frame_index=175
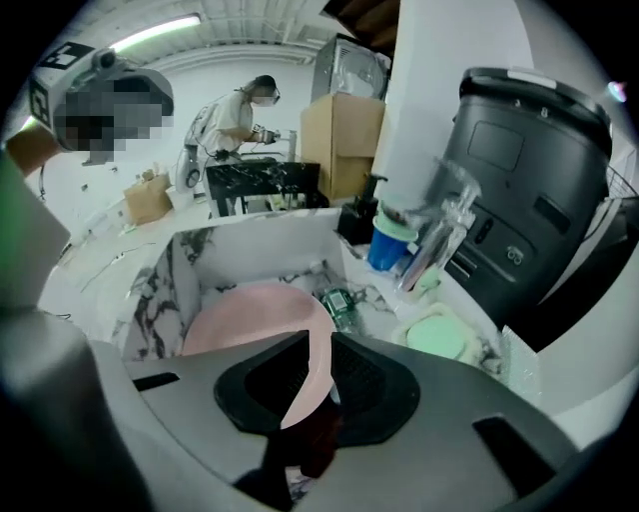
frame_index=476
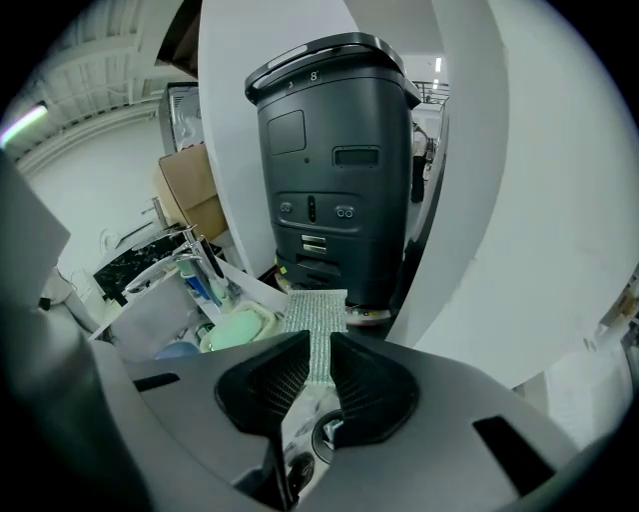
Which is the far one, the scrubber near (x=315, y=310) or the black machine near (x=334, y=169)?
The black machine.
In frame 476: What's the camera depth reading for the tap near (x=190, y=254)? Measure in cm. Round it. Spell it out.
Nineteen centimetres.
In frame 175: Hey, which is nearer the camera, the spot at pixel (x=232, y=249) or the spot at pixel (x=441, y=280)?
The spot at pixel (x=441, y=280).
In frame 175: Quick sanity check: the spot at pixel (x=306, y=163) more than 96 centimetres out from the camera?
No.
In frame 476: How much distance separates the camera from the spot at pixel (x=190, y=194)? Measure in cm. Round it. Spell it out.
Fifty-four centimetres.
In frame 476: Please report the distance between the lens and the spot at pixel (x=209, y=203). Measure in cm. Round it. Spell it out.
Sixty-four centimetres.
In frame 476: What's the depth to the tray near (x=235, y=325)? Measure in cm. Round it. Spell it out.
Twenty-one centimetres.
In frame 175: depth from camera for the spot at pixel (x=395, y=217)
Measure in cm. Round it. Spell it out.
Nineteen centimetres.
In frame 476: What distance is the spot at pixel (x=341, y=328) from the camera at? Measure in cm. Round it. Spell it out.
Seventeen centimetres.
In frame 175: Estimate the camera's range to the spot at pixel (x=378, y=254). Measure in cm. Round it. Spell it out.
Twenty-four centimetres.
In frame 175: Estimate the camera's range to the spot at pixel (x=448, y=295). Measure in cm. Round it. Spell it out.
Eighteen centimetres.
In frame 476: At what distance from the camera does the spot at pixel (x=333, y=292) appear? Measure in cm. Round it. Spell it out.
Twenty-two centimetres.
